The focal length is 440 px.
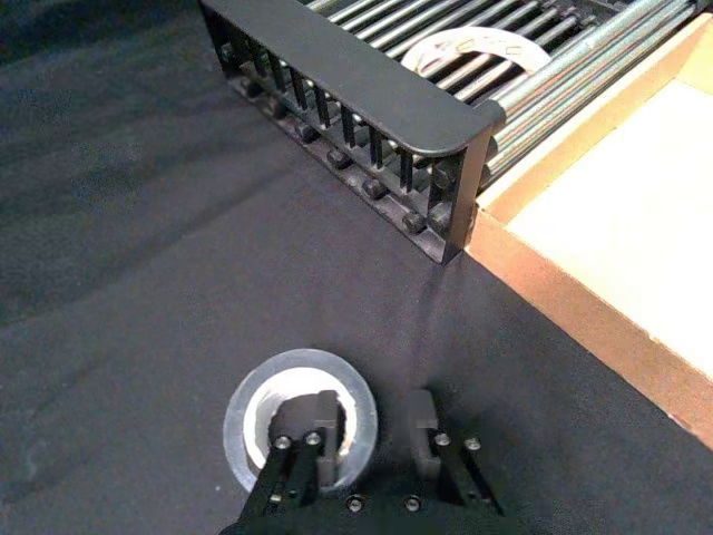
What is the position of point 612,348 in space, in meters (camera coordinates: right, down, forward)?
(0.105, 0.031, 0.181)

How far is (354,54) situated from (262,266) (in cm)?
11.4

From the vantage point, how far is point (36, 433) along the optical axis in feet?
0.650

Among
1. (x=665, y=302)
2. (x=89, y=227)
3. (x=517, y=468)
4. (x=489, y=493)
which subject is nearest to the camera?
(x=489, y=493)

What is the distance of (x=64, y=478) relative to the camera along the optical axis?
0.612ft

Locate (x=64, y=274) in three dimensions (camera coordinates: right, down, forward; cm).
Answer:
(-16.5, 0.0, 24.3)

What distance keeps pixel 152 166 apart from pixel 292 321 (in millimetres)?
152

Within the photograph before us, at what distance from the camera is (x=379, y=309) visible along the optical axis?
215mm

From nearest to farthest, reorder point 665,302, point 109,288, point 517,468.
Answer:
point 517,468, point 665,302, point 109,288

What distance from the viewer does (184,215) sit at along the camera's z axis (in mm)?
258

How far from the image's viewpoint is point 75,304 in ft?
0.761

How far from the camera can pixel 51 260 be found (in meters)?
0.249

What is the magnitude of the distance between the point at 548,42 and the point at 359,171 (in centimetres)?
16.8

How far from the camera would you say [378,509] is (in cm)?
11.8

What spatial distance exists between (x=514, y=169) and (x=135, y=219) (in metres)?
0.213

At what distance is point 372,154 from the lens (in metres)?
0.232

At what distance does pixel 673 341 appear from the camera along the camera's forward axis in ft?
0.638

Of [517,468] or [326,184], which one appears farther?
[326,184]

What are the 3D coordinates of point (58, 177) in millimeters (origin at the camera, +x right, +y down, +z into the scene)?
(-196, -63, 283)

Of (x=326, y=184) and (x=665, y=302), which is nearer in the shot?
(x=665, y=302)

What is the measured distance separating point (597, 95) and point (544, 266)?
4.24 inches

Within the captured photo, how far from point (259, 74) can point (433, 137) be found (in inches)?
7.23

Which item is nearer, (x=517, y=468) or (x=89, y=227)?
(x=517, y=468)
